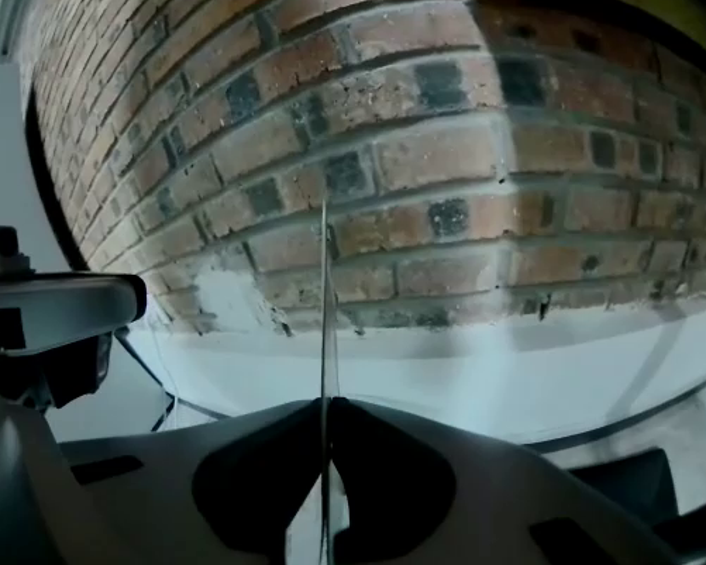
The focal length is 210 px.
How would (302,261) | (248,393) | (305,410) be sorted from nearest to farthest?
(305,410)
(302,261)
(248,393)

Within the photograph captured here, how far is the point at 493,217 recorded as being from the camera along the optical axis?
188mm

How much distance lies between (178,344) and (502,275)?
64.1 centimetres

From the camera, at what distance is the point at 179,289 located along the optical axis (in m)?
0.334

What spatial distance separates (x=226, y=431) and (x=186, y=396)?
2.592 ft

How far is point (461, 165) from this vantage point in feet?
0.564

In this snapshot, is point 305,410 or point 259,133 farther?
point 259,133

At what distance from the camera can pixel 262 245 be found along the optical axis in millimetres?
253

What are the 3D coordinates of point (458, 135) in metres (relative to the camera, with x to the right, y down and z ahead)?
(0.094, -0.128, 0.159)

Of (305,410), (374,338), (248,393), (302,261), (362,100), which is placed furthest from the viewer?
(248,393)

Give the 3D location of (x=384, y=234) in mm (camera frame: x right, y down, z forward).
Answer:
(33, -50, 220)

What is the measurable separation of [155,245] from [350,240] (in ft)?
1.165

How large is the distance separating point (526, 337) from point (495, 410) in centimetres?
14.4

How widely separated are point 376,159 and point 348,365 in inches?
10.18

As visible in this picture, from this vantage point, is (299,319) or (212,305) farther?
(212,305)

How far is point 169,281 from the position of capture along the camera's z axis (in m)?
0.328

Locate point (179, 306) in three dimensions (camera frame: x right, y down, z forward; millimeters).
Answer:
(-363, 48, 362)

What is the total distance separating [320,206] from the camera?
0.215 m

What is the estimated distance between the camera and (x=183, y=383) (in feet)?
1.635

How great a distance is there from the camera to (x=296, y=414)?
0.269 feet

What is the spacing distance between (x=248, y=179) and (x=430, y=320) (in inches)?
10.89

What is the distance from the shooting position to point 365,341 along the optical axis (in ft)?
0.961

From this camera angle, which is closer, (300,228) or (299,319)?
(300,228)
